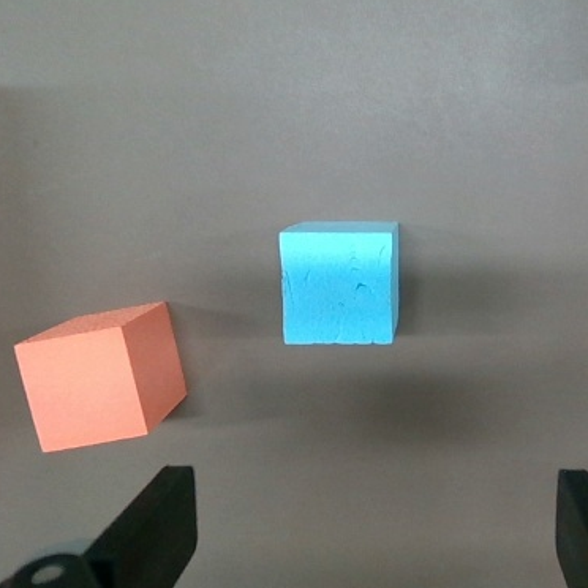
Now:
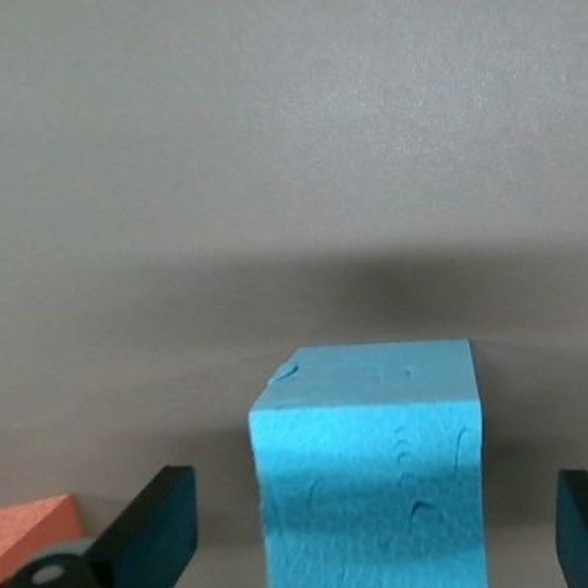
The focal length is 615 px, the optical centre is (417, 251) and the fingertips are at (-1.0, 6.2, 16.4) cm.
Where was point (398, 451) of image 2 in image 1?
[350, 256]
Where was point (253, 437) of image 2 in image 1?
[280, 245]
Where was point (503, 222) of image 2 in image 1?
[421, 155]
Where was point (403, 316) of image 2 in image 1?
[363, 206]
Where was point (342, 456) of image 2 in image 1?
[323, 257]
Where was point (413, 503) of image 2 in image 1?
[357, 283]
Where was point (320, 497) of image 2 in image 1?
[311, 277]
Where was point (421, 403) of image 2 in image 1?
[363, 233]
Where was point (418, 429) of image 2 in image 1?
[361, 245]
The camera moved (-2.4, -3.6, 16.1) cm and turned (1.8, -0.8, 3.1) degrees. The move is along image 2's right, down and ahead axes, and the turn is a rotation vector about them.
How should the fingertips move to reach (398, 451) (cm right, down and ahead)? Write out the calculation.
In image 1: (350, 256)
Lens distortion: small
Corrected for the turn = (350, 256) rotated by (-1.8, 0.8, -3.1) degrees = (360, 279)
Shift in y = 279 - 451 = -172 px
Pixels from centre = 279 - 251 = 28 px
Depth = (focal length * move down - pixels from centre * move ahead) / shift = (615 * (-3.6) - 28 * 16.1) / (-172) = (-2214 - 450.8) / (-172) = -2664.8 / (-172) = 15.5 cm
Right of the camera = (x - centre x) * depth / focal length = (398 - 417) * 15.5 / 615 = -0.5 cm
Down from the camera = (y - centre y) * depth / focal length = (451 - 251) * 15.5 / 615 = 5.0 cm
From the fingertips = (right, down, depth) - fingertips = (-0.5, 5.0, 15.5) - (-1.0, 6.2, 16.4) = (0.5, -1.2, -0.9) cm
Between the fingers? maybe
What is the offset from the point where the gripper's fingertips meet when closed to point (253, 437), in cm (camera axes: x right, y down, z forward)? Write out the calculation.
In image 1: (280, 245)
Lens distortion: small
Corrected for the turn = (280, 245) rotated by (-1.8, 0.8, -3.1) degrees = (289, 271)
Shift in y = 271 - 437 = -166 px
Pixels from centre = 271 - 251 = 20 px
Depth = (focal length * move down - pixels from centre * move ahead) / shift = (615 * (-3.6) - 20 * 16.1) / (-166) = (-2214 - 322) / (-166) = -2536 / (-166) = 15.3 cm
Right of the camera = (x - centre x) * depth / focal length = (253 - 417) * 15.3 / 615 = -4.1 cm
Down from the camera = (y - centre y) * depth / focal length = (437 - 251) * 15.3 / 615 = 4.6 cm
From the fingertips = (right, down, depth) - fingertips = (-4.1, 4.6, 15.3) - (-1.0, 6.2, 16.4) = (-3.1, -1.6, -1.1) cm
Between the fingers? maybe
